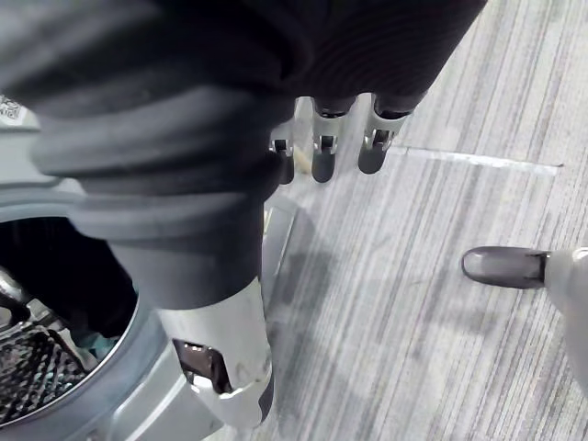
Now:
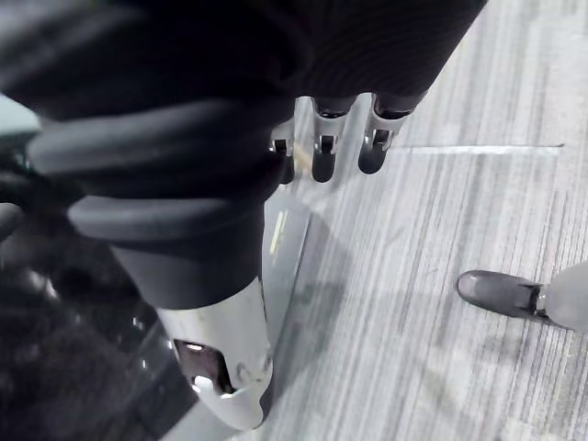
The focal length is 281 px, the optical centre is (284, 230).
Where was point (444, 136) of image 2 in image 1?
[442, 140]
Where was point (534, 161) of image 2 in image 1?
[531, 179]
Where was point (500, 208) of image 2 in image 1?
[491, 224]
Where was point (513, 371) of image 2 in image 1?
[484, 388]
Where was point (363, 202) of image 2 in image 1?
[352, 203]
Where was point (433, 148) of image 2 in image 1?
[429, 152]
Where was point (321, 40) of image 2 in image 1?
on the gripper
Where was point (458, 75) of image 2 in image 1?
[465, 73]
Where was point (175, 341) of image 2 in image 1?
on the gripper
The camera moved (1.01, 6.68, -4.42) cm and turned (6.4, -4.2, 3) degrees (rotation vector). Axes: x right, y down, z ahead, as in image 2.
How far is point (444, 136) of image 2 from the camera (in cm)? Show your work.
Match in image 1: (442, 140)
Lens distortion: small
Without the rotation = (442, 140) rotated by (-6.4, 4.2, -3) degrees = (461, 162)
Disparity in y = 162 - 136 = 26 px
Pixels from centre = 162 - 230 = -68 px
Depth = (focal length * move down - pixels from centre * move ahead) / disparity = (281 * 6.68 - (-68) * (-4.42)) / 26 = (1877.08 - 300.56) / 26 = 1576.52 / 26 = 60.6 cm
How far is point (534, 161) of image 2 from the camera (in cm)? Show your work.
Match in image 1: (531, 179)
Lens distortion: small
Without the rotation = (531, 179) rotated by (-6.4, 4.2, -3) degrees = (563, 194)
Disparity in y = 194 - 161 = 33 px
Pixels from centre = 194 - 230 = -36 px
Depth = (focal length * move down - pixels from centre * move ahead) / disparity = (281 * 6.68 - (-36) * (-4.42)) / 33 = (1877.08 - 159.12) / 33 = 1717.96 / 33 = 52.1 cm
